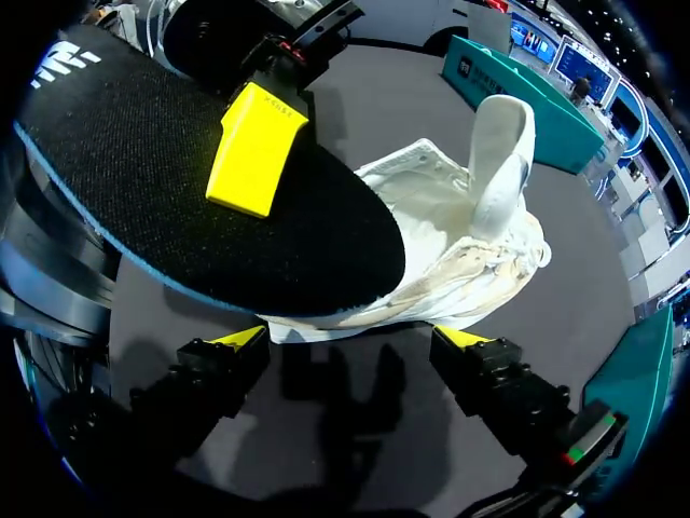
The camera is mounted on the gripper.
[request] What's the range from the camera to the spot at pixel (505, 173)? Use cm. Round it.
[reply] It's about 7cm away.
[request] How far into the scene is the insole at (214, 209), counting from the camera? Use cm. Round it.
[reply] 6cm from the camera.
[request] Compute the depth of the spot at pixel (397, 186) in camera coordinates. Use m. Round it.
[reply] The spot at pixel (397, 186) sits about 0.15m away.
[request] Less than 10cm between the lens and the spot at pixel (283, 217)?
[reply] Yes.
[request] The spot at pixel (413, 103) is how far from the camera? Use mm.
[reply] Depth: 357mm.
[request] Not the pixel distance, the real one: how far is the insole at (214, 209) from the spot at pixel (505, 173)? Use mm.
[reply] Just about 101mm.
